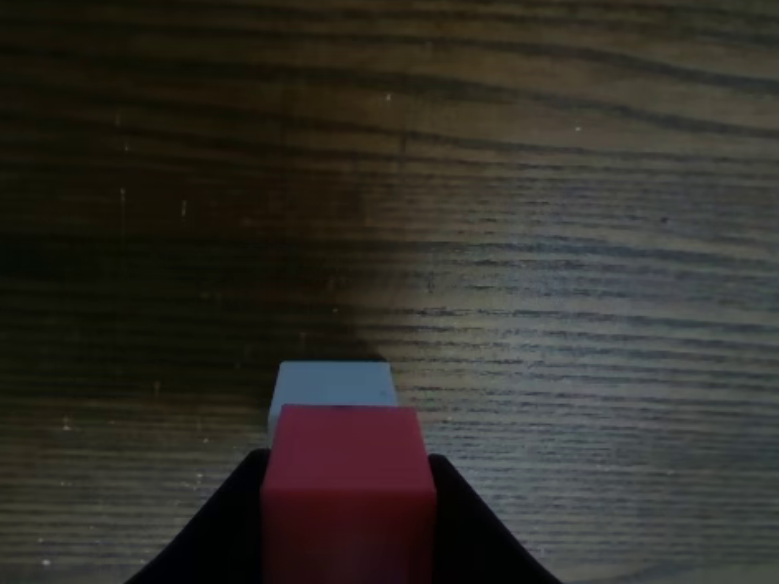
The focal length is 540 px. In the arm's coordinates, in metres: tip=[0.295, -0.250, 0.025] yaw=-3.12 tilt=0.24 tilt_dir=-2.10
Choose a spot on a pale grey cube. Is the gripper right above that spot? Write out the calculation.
Pale grey cube: pixel (334, 386)
Spot straight below the gripper: (341, 485)
Offset right in the picture ≈ 0.000 m
Offset up in the picture ≈ 0.010 m
Picture right, in the arm's axes = (cos(yaw), sin(yaw)) = (cos(-3.12), sin(-3.12)) = (-1.000, -0.022)
Picture up, in the arm's axes = (-sin(yaw), cos(yaw)) = (0.022, -1.000)
Move = offset right * picture right + offset up * picture up = 0.000 * (-1.000, -0.022) + 0.010 * (0.022, -1.000) = (0.000, -0.010) m
New position = tip + move = (0.295, -0.250) + (0.000, -0.010) = (0.295, -0.260) m
Length of the move = sqrt(0.000^2 + (-0.010)^2) = 0.010 m
Lined up (within 0.02 m)? 0.010 < 0.02, so yes
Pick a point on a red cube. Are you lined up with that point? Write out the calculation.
Red cube: pixel (344, 502)
Spot straight below the gripper: (341, 485)
Offset right in the picture ≈ -0.001 m
Offset up in the picture ≈ 0.012 m (as if seen from straight overhead; perspective puts the point's pixel below the landing spot)
Picture right, in the arm's axes = (cos(yaw), sin(yaw)) = (cos(-3.12), sin(-3.12)) = (-1.000, -0.022)
Picture up, in the arm's axes = (-sin(yaw), cos(yaw)) = (0.022, -1.000)
Move = offset right * picture right + offset up * picture up = -0.001 * (-1.000, -0.022) + 0.012 * (0.022, -1.000) = (0.001, -0.012) m
New position = tip + move = (0.295, -0.250) + (0.001, -0.012) = (0.296, -0.262) m
Length of the move = sqrt(0.001^2 + (-0.012)^2) = 0.012 m
Lined up (within 0.02 m)? 0.012 < 0.02, so yes
